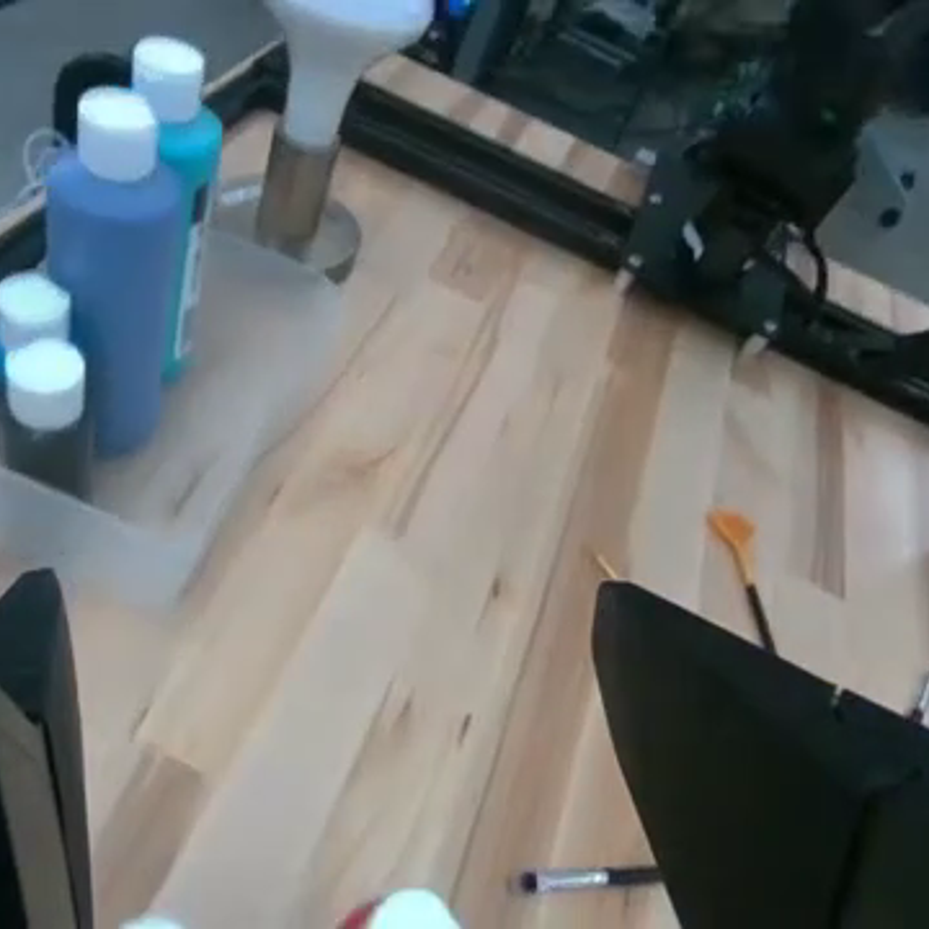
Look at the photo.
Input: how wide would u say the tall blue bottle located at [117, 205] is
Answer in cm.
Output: I'd say 4.7cm.
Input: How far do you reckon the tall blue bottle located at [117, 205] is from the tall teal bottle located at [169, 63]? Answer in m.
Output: Estimated: 0.067m.
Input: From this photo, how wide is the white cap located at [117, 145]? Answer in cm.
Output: Roughly 2.6cm.
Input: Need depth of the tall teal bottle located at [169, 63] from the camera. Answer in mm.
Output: It's 321mm away.
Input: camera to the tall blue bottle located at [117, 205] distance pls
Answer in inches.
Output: Approximately 11.8in.
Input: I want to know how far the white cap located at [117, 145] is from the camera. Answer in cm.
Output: Roughly 28.8cm from the viewpoint.
